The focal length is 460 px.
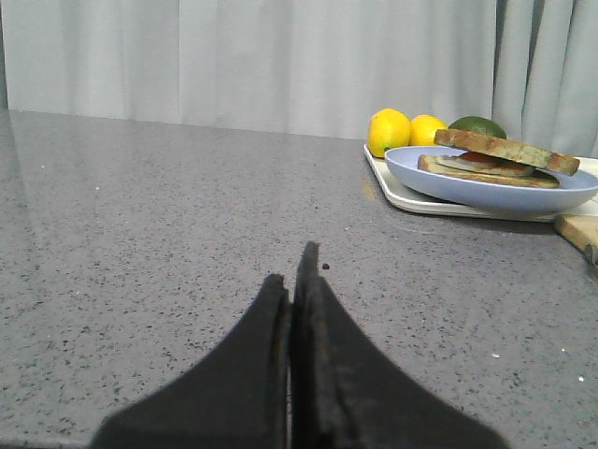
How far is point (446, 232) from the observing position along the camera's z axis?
425 millimetres

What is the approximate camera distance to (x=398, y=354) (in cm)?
25.7

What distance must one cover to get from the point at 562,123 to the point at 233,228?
2.108 ft

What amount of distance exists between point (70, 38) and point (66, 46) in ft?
0.05

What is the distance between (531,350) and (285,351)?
0.23 metres

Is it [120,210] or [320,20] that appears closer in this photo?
[120,210]

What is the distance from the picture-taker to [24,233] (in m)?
0.37

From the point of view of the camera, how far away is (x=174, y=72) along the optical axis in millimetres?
753

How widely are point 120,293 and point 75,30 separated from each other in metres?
0.60

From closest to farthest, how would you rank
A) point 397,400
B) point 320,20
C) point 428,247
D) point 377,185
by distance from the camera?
point 397,400, point 428,247, point 377,185, point 320,20

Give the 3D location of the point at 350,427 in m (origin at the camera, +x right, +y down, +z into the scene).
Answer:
(0.007, 0.029, 0.060)

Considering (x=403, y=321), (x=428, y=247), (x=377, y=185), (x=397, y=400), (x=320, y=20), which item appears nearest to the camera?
(x=397, y=400)

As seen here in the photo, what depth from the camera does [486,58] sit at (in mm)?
722

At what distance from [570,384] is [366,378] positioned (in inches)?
8.97

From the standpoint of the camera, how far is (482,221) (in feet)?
1.51

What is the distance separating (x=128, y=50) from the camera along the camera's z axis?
74.1 cm

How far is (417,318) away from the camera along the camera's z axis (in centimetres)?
29.1

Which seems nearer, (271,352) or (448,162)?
(271,352)

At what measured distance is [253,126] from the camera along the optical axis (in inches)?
30.94

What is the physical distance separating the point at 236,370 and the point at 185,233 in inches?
12.76

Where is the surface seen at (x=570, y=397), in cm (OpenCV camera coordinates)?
(13.8, 9.9, 23.5)

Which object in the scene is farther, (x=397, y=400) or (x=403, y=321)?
(x=403, y=321)

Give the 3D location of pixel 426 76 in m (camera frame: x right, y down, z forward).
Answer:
(0.207, -0.208, 0.752)
